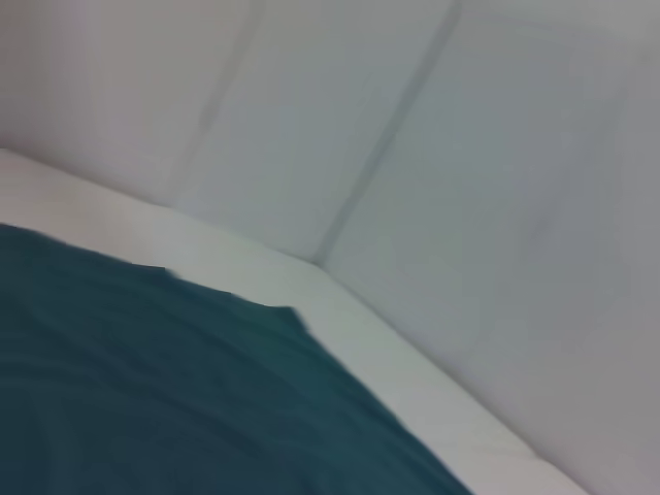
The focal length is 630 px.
Where in the image can you see a pale panelled wall? 464,156
quick q: pixel 521,327 under 600 mm from the cam? No.
How far is pixel 405,204 from where the picture was taken? In millimetres, please. Around 1229 mm.
